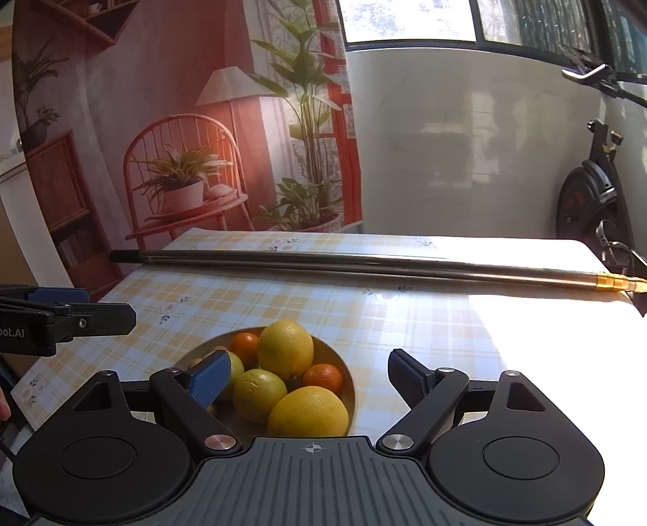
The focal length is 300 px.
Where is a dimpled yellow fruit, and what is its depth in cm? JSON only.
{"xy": [313, 411], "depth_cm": 19.8}
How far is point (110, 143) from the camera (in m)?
0.737
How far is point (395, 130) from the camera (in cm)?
122.5
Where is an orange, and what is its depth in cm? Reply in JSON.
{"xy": [324, 375], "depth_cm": 24.9}
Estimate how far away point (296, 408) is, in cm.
20.3
